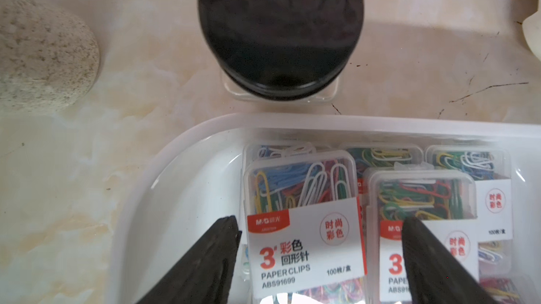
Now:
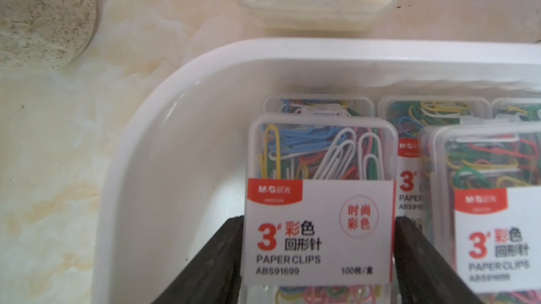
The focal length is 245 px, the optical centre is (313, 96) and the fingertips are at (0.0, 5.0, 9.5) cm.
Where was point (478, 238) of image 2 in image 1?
[396, 258]
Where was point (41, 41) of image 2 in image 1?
[52, 92]
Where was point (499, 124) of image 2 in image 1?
[420, 171]
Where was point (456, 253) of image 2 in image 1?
[379, 269]
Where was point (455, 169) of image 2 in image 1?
[385, 204]
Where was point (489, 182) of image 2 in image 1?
[408, 215]
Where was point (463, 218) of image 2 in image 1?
[386, 243]
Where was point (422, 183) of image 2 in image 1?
[363, 214]
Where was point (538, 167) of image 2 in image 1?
[449, 204]
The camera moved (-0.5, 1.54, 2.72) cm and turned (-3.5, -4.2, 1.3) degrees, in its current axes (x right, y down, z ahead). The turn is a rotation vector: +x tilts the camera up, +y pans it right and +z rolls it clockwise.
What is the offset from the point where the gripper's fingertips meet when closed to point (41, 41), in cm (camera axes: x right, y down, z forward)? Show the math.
Same point in image 1: (52, 92)
Lens distortion: small
Without the rotation = (52, 92) rotated by (3.5, 4.2, -1.3) degrees = (87, 83)
Parallax in x = 87 - 41 = 46 px
Pixels from centre = 87 - 313 = -226 px
Depth = (focal length * move right - pixels from centre * move ahead) / parallax = (245 * (-0.5) - (-226) * 2.72) / 46 = (-122.5 - (-614.72)) / 46 = 492.22 / 46 = 10.7 cm
Right of the camera ~ -12.0 cm
Down from the camera ~ -2.2 cm
Offset = (right, down, depth) - fingertips = (-12.0, -2.2, 10.7) - (0.0, 5.0, 9.5) = (-12.0, -7.2, 1.2) cm
Between the fingers? no
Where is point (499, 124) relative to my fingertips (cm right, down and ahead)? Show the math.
Same point in image 1: (420, 171)
Lens distortion: small
Without the rotation = (420, 171) rotated by (3.5, 4.2, -1.3) degrees = (442, 155)
Parallax in x = 442 - 499 = -57 px
Pixels from centre = 442 - 313 = 129 px
Depth = (focal length * move right - pixels from centre * move ahead) / parallax = (245 * (-0.5) - 129 * 2.72) / (-57) = (-122.5 - 350.88) / (-57) = -473.38 / (-57) = 8.3 cm
Right of the camera = (x - centre x) * depth / focal length = (499 - 313) * 8.3 / 245 = 6.3 cm
Down from the camera = (y - centre y) * depth / focal length = (124 - 96) * 8.3 / 245 = 0.9 cm
Offset = (right, down, depth) - fingertips = (6.3, 0.9, 8.3) - (0.0, 5.0, 9.5) = (6.3, -4.1, -1.2) cm
Between the fingers? no
